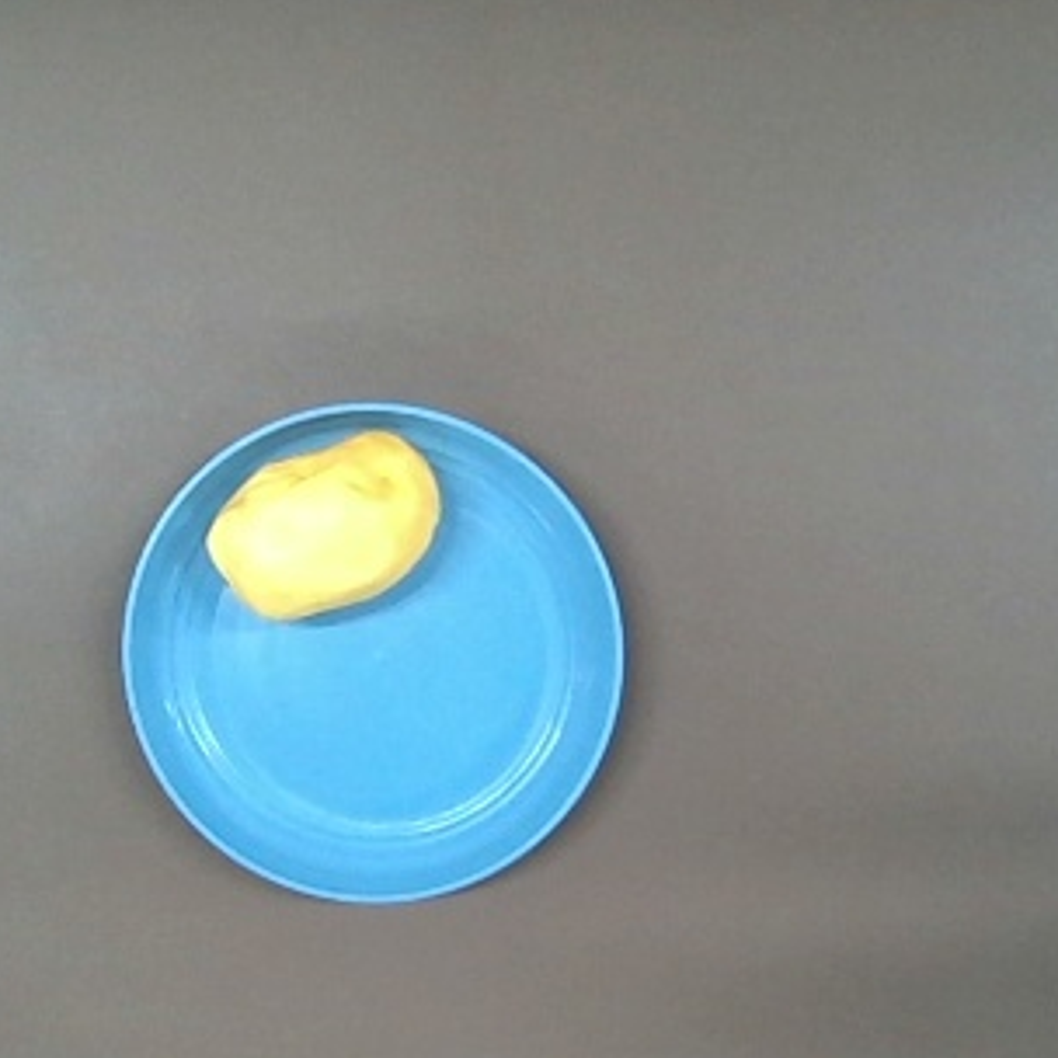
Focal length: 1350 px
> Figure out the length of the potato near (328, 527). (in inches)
3.5 in
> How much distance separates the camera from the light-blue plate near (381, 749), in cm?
55.6 cm
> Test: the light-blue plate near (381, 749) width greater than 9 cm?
yes
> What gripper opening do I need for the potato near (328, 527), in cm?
5.9 cm
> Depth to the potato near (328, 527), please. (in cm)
50.3 cm
